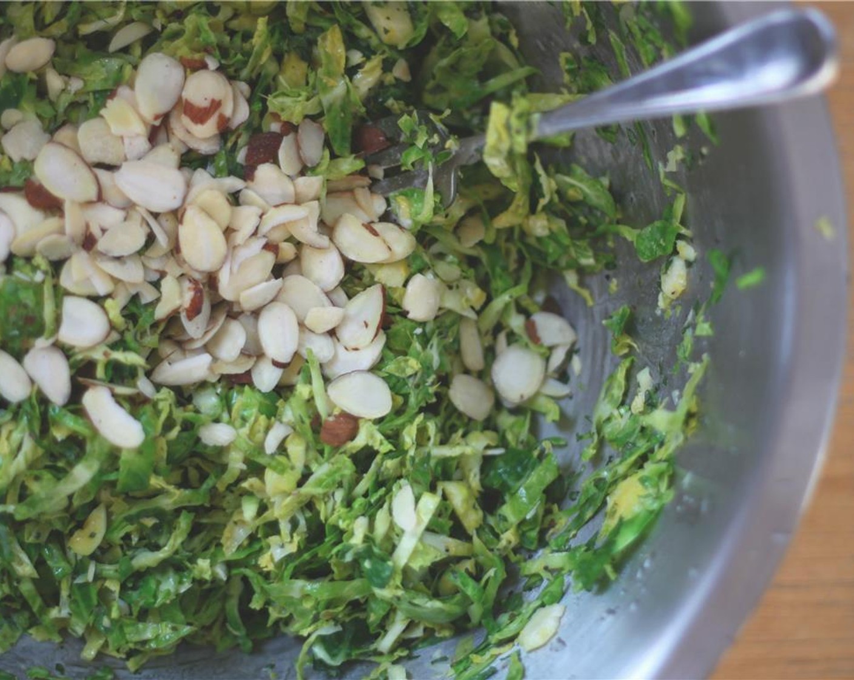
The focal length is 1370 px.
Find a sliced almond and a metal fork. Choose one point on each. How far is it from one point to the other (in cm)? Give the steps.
Sliced almond: at (151, 185), depth: about 49.9 cm
Metal fork: at (659, 91), depth: about 38.0 cm
Difference across the image: about 16.6 cm
Depth difference = 49.9 - 38.0 = 11.9 cm
Total distance = sqrt(difference across the image^2 + depth difference^2) = sqrt(16.6^2 + 11.9^2) = 20.4 cm
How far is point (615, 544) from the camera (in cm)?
47.0
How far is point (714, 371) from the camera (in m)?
0.44
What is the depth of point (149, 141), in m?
0.51
